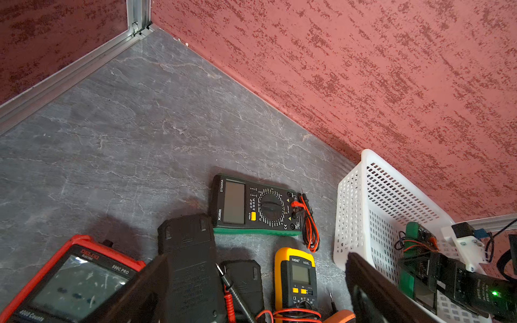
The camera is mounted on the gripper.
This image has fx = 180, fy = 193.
Question: how far forward along the gripper's axis is the black meter located at <190, 252> relative to the finger tips
[centimeters]
Answer: Around 8.4 cm forward.

Question: lateral delta fingertips to the black meter located at <190, 252>
[centimeters]
Answer: 7.8 cm to the left, roughly.

